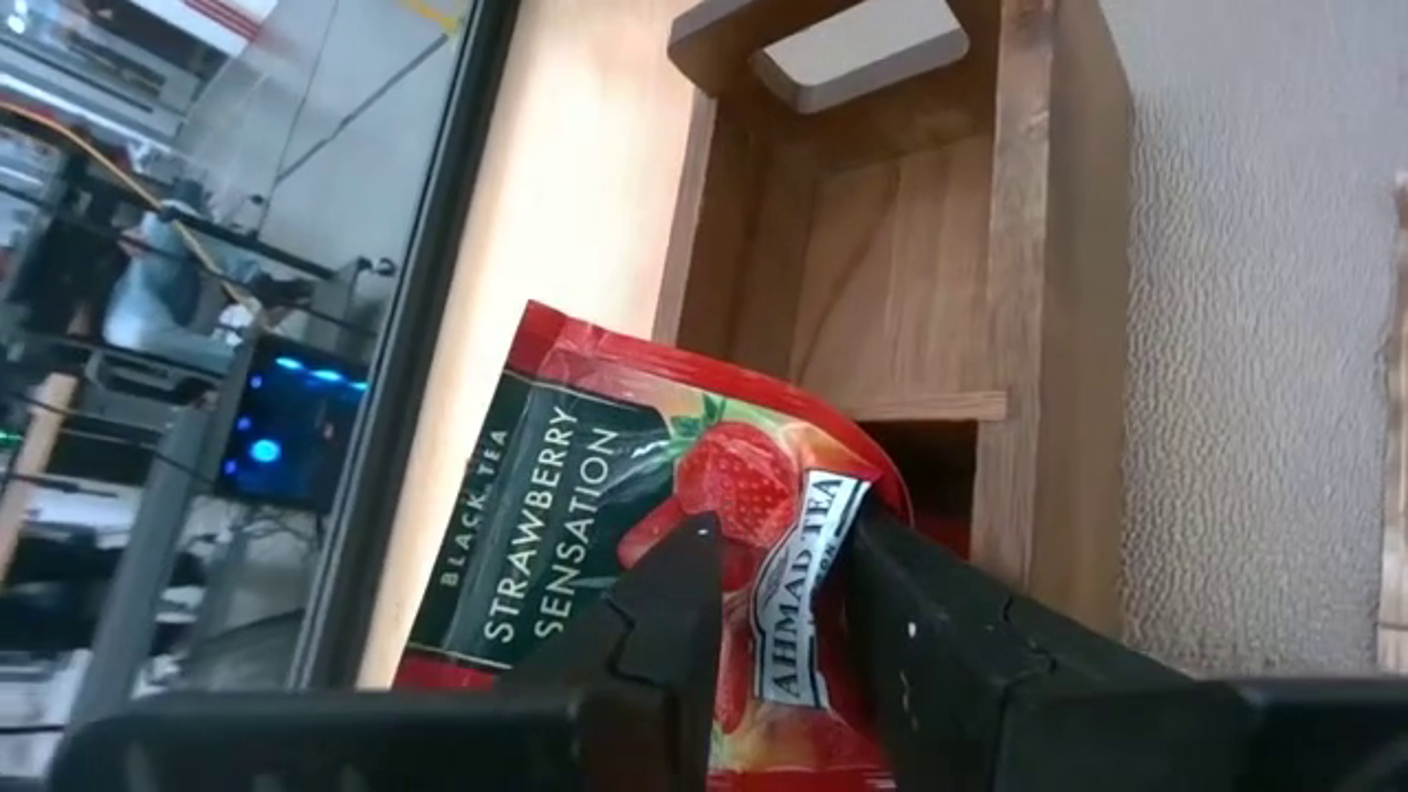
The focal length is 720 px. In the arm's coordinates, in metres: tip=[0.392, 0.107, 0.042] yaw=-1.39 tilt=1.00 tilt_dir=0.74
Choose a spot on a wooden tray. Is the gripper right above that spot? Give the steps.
Wooden tray: pixel (966, 243)
Going straight down, the gripper lands at: (776, 527)
Error right in the picture: about 0.024 m
Error up in the picture: about 0.066 m
Picture right, in the arm's axes = (cos(yaw), sin(yaw)) = (cos(-1.39), sin(-1.39)) = (0.180, -0.984)
Picture up, in the arm's axes = (-sin(yaw), cos(yaw)) = (0.984, 0.180)
Move = error right * picture right + error up * picture up = 0.024 * (0.180, -0.984) + 0.066 * (0.984, 0.180) = (0.069, -0.012) m
New position = tip + move = (0.392, 0.107) + (0.069, -0.012) = (0.461, 0.095) m
Length of the move = sqrt(0.069^2 + (-0.012)^2) = 0.070 m
Lined up (within 0.02 m)? 0.070 >= 0.02, so no
